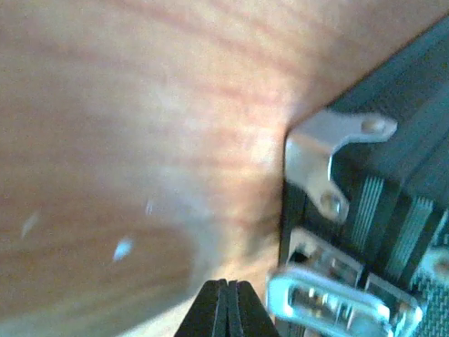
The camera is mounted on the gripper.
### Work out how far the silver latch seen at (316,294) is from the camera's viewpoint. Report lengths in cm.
10.3 cm.

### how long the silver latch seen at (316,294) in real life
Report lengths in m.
0.038 m.

